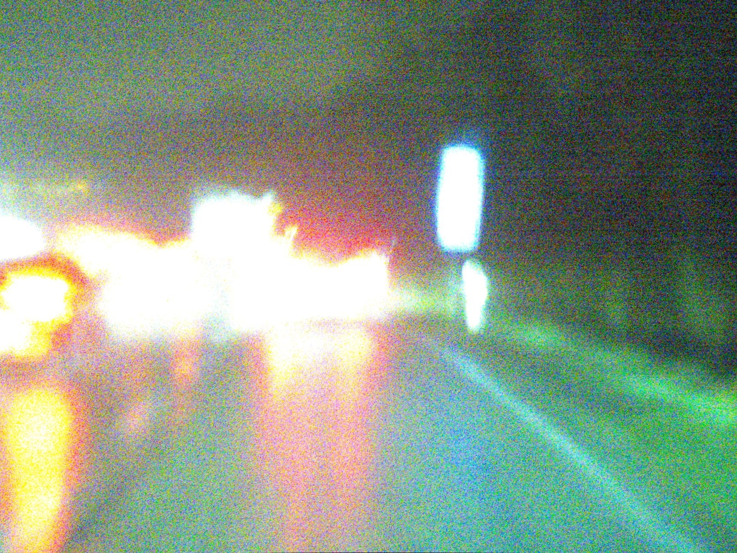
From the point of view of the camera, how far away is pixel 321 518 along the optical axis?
8.51 meters

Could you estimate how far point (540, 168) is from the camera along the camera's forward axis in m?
32.9

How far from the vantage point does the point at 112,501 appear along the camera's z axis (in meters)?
9.25

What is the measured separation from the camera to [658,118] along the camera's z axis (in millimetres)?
36568

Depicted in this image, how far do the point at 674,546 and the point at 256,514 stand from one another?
7.30 feet

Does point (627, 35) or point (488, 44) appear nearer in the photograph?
point (488, 44)

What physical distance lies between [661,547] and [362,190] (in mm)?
25149

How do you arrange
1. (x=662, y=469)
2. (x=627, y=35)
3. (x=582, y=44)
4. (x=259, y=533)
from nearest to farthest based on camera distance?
1. (x=259, y=533)
2. (x=662, y=469)
3. (x=582, y=44)
4. (x=627, y=35)

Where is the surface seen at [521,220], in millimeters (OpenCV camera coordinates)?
(3181, -1157, 32859)

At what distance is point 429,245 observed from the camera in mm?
33079

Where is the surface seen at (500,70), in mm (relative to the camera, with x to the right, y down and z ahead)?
(2731, -4246, 32733)

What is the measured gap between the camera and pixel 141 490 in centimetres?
931

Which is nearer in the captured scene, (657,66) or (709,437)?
(709,437)

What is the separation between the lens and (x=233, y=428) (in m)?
12.3

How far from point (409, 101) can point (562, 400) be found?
18.8 m

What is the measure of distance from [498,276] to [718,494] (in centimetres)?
2025

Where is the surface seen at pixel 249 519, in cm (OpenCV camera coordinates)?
(-63, 129, 843)

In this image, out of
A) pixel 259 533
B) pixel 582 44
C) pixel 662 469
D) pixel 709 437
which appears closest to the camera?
pixel 259 533

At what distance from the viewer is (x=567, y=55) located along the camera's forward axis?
32449 mm

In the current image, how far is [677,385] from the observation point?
53.9 ft

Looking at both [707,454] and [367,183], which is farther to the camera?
[367,183]

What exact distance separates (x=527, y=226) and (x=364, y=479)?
76.2 ft

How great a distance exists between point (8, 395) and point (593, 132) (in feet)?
62.2
